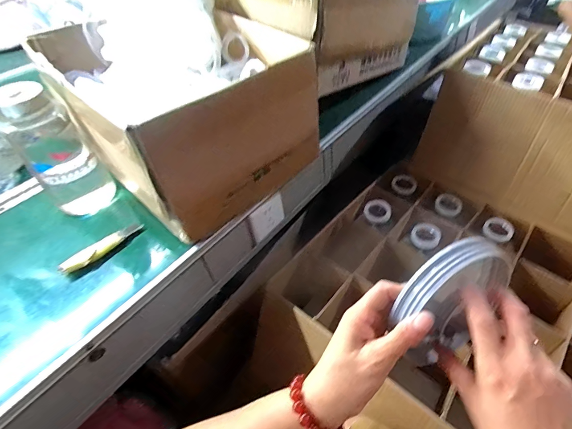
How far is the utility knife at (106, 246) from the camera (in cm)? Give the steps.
Edge pixels: (60, 271), (143, 225)
Physical size across the line of sight: about 13.9 cm
Size in the image = sqrt((143 - 60)^2 + (271 - 225)^2) = 95 px
Focal length: about 350 px
Distance from the camera = focal length * physical size / size in the image = 350 * 13.9 / 95 = 51.2 cm
